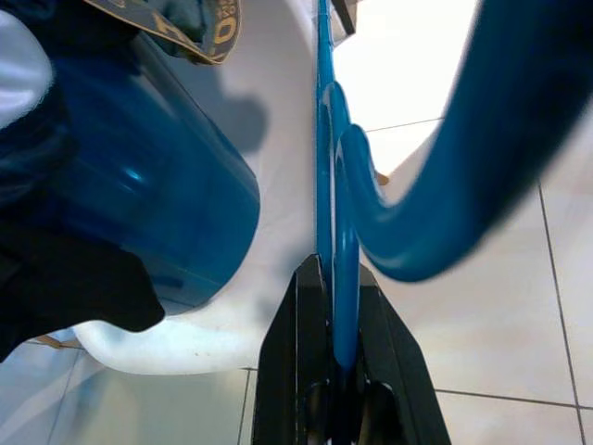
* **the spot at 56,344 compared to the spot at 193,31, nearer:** The spot at 193,31
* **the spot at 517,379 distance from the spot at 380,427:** 65 centimetres
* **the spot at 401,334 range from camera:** 7 centimetres
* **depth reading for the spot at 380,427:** 6 centimetres
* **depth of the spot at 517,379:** 59 centimetres
